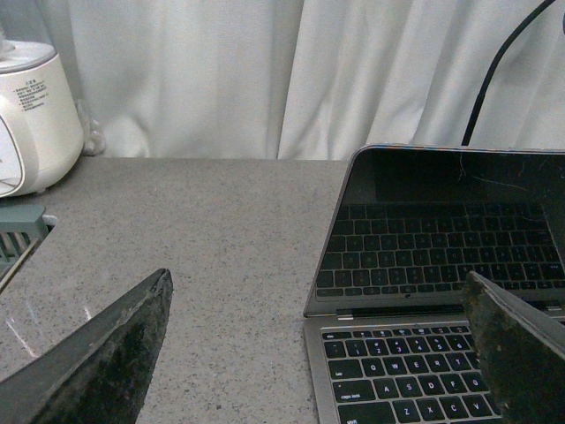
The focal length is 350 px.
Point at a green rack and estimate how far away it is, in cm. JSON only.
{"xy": [18, 233], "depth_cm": 45.8}
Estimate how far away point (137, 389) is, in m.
0.08
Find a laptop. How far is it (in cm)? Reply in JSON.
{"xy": [424, 292], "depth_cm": 32.5}
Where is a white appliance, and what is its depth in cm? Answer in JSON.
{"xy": [31, 116], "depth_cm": 43.9}
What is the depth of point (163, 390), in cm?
27.8
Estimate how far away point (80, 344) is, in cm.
6.7
